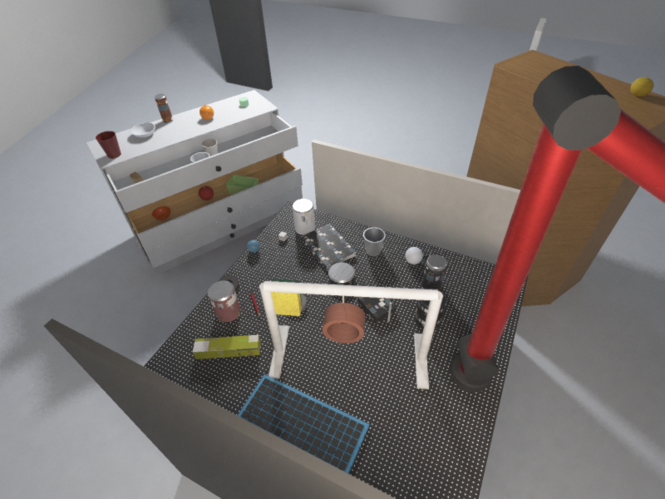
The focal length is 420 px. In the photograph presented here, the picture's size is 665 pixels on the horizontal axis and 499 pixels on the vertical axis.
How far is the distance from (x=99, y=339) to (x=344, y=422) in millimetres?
1477

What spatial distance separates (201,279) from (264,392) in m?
1.272

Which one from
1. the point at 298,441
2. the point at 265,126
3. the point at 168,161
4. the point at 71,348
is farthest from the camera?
the point at 265,126

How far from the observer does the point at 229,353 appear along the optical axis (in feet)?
3.746

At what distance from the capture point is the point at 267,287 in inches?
37.05

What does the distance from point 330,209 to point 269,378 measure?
96.2 cm

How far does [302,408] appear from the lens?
40.56 inches

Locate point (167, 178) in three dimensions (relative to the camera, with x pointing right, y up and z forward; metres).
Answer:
(-0.727, 0.313, 1.836)

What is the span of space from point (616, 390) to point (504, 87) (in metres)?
1.335

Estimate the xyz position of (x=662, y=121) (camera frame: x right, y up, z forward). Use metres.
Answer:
(1.094, 0.422, 1.379)

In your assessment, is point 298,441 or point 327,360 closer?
point 298,441

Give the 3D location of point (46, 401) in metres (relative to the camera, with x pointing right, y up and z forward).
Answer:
(-1.204, -0.640, 1.756)

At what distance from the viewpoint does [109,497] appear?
1.497m

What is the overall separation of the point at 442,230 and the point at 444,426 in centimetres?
85.2

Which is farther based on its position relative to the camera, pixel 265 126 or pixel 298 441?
pixel 265 126

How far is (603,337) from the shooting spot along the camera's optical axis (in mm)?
1897

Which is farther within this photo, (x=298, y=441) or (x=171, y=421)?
(x=298, y=441)

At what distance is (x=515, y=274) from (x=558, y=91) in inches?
13.33

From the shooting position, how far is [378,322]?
121.9 cm

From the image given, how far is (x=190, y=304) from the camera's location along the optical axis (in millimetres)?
2088

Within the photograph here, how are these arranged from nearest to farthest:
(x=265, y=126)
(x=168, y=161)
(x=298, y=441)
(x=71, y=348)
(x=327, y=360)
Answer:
(x=71, y=348)
(x=298, y=441)
(x=327, y=360)
(x=168, y=161)
(x=265, y=126)

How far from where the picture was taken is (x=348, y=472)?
931mm

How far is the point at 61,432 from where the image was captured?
5.455ft
